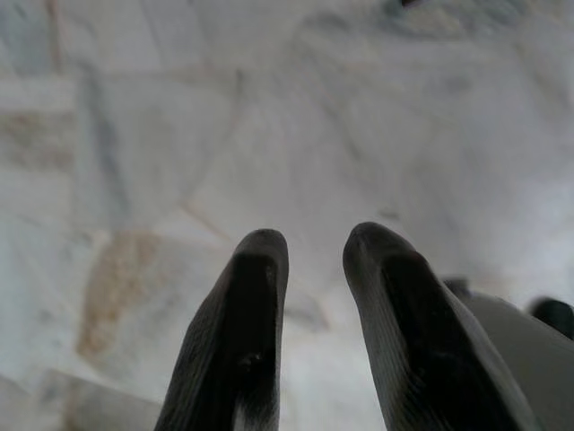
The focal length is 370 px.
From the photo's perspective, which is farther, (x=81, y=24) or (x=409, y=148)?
(x=81, y=24)

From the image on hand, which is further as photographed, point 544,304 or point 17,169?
point 17,169

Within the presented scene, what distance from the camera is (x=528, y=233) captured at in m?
0.613

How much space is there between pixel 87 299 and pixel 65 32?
637 mm

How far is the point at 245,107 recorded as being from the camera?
782 mm

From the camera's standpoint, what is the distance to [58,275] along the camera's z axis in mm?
846

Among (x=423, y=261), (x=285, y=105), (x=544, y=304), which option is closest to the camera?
(x=423, y=261)

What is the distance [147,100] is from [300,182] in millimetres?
428

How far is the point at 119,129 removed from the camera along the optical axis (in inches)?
33.25

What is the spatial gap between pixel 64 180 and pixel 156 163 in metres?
0.235

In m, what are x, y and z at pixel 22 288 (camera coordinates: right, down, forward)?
(-0.633, 0.180, 0.860)

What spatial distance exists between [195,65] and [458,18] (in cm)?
55.1

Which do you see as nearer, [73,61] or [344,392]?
[344,392]

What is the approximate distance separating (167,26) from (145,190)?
38.5cm

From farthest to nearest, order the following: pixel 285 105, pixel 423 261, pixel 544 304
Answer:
1. pixel 285 105
2. pixel 544 304
3. pixel 423 261

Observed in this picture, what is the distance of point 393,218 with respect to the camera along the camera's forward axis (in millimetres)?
651

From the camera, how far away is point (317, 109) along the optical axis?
27.95 inches

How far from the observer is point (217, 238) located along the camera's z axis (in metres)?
0.754

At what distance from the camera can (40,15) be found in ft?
2.894

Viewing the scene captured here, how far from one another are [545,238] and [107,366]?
36.45 inches

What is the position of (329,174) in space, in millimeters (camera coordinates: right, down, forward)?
(76, -72, 683)

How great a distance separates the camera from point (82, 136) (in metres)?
0.855

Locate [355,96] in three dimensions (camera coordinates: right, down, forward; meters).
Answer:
(0.127, -0.221, 0.690)
